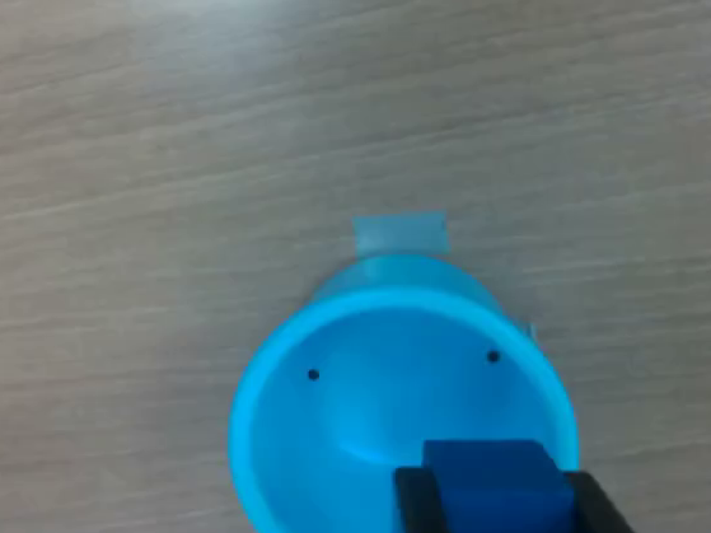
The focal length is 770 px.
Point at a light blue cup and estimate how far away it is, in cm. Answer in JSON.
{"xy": [403, 336], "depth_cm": 28.9}
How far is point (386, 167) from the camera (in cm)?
27.9
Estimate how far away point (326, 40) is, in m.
0.271
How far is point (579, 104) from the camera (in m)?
0.268
